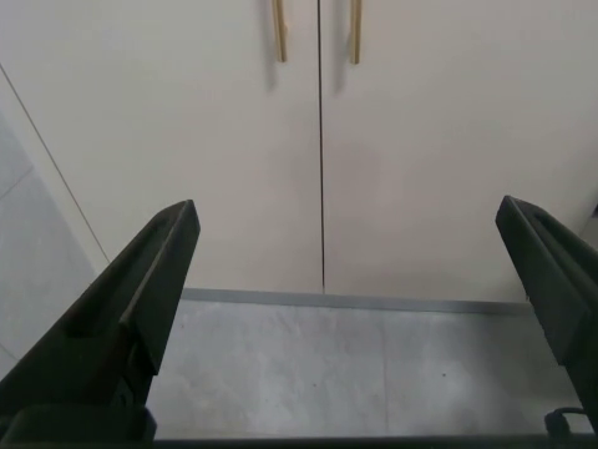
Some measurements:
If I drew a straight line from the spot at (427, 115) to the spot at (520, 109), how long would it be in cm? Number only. 10.9
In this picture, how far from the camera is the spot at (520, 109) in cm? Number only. 47.8
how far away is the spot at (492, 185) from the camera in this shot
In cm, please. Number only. 55.5
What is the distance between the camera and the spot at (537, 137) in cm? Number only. 50.1
